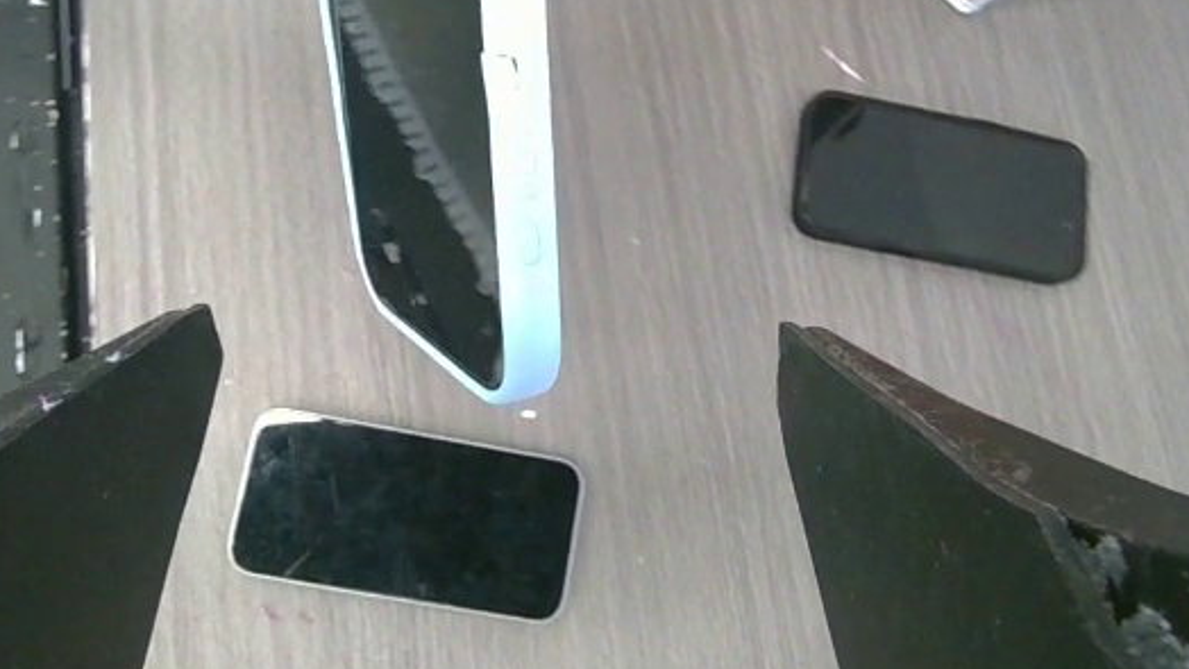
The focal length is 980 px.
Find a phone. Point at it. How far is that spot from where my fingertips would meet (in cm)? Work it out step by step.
Where the fingertips would meet: at (491, 341), depth ≈ 14.9 cm
Phone: at (402, 515), depth ≈ 42.8 cm
Ahead = object depth - fingertip depth = 42.8 - 14.9 = 27.9 cm
Right of the fingertips ≈ -4.4 cm
Down from the fingertips ≈ 10.8 cm
Distance = √(ahead² + right² + down²) = √(27.9² + (-4.4)² + 10.8²) = 30.2 cm
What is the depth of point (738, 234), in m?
0.480
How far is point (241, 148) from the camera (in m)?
0.460
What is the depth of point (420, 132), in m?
0.186
